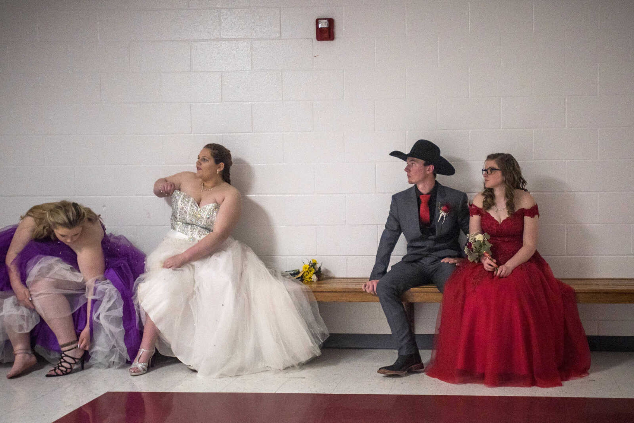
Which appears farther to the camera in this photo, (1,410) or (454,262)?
(454,262)

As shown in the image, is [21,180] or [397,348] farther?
[21,180]

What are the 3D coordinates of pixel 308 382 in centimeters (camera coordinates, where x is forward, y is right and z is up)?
(347, -5, -99)

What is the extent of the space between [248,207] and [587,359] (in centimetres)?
240

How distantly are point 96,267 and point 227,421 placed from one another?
1556 mm

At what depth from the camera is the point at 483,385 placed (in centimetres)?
334

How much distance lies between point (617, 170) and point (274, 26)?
253 cm

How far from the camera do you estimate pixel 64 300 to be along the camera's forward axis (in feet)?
12.5

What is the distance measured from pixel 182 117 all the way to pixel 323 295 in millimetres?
1652

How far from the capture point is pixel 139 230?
4430mm

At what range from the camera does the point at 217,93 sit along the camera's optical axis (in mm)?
4297

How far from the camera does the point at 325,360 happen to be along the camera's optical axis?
3.98m

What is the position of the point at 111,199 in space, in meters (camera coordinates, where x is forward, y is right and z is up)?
(4.45, -1.52, 0.09)

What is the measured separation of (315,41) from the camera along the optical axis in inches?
165

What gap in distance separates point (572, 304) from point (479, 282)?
0.58 meters

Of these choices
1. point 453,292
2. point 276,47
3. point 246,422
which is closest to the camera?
point 246,422

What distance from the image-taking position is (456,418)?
9.30 feet

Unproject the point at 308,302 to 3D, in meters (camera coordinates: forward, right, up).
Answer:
(3.87, -0.06, -0.59)

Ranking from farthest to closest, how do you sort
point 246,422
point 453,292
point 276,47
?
1. point 276,47
2. point 453,292
3. point 246,422

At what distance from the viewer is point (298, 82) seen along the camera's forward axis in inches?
166

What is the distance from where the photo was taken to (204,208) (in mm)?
4051

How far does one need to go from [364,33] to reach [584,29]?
1.45 m
